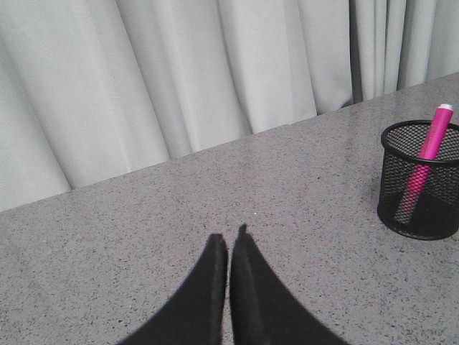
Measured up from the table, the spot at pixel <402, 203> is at 39 mm.
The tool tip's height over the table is 198 mm.
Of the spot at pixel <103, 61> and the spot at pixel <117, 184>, the spot at pixel <117, 184> is lower.
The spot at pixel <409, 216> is 26 mm above the table.
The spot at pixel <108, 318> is 0 mm above the table.
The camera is 284 mm above the table.
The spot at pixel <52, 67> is 177 mm above the table.
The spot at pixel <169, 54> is 165 mm above the table.
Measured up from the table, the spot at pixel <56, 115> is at 108 mm.
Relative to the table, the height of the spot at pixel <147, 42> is 185 mm.
